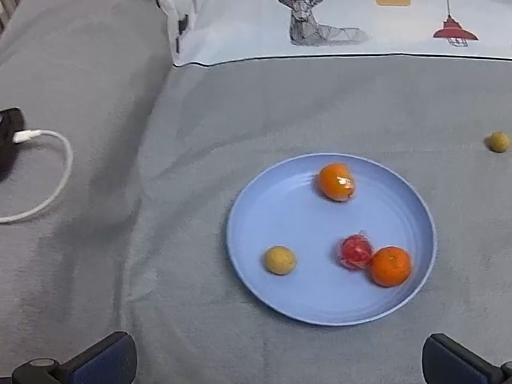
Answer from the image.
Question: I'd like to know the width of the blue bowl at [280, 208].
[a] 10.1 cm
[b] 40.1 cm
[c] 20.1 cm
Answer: [c] 20.1 cm

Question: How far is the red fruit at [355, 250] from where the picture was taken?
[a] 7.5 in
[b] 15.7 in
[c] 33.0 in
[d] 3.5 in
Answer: [b] 15.7 in

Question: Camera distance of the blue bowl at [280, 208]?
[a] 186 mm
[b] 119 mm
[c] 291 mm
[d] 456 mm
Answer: [d] 456 mm

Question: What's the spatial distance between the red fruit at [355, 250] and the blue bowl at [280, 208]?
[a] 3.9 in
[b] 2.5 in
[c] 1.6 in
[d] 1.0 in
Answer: [a] 3.9 in

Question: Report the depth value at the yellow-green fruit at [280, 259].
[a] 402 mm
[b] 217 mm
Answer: [a] 402 mm

